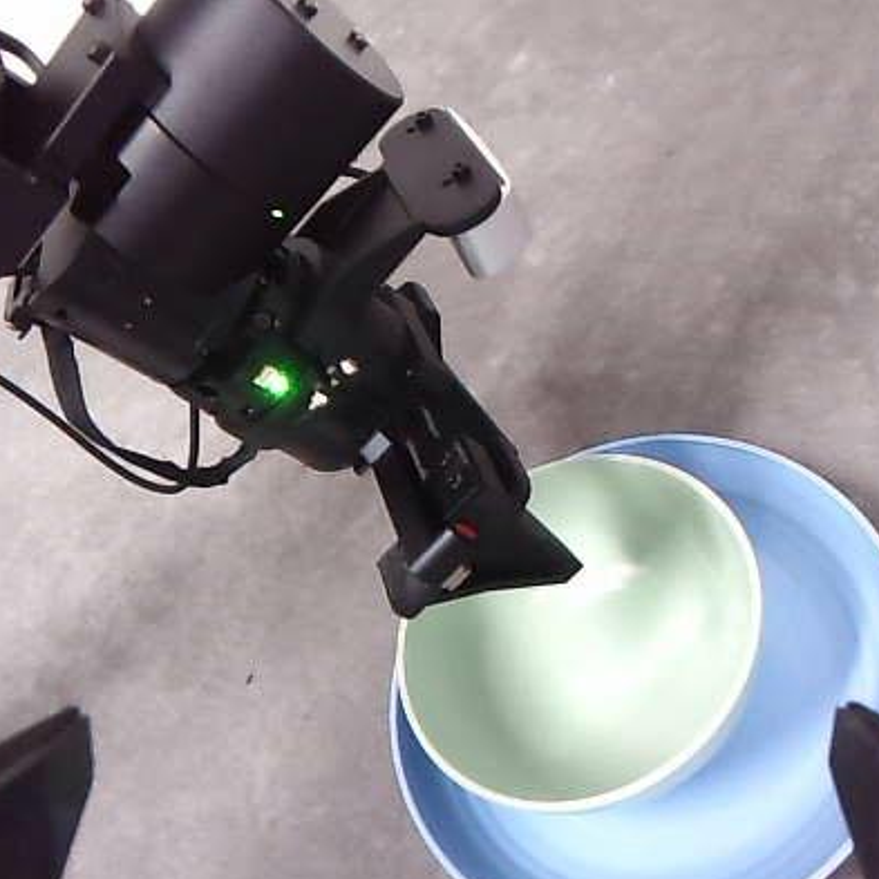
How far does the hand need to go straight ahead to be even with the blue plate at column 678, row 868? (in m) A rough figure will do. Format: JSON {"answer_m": 0.17}
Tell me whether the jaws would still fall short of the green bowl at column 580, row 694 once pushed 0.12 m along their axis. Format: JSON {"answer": true}
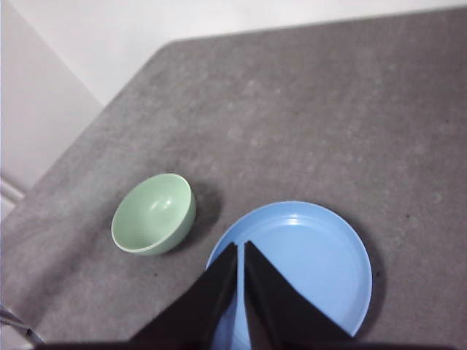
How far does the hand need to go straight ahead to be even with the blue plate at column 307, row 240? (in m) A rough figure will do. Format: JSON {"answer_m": 0.26}
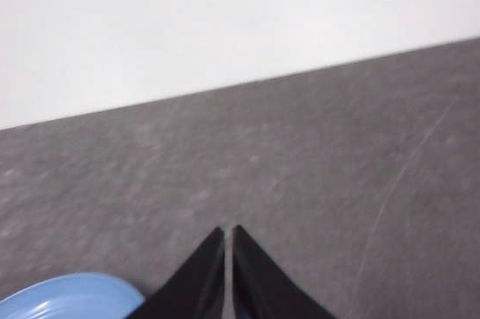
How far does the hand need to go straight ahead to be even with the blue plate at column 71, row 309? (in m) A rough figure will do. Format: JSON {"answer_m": 0.17}
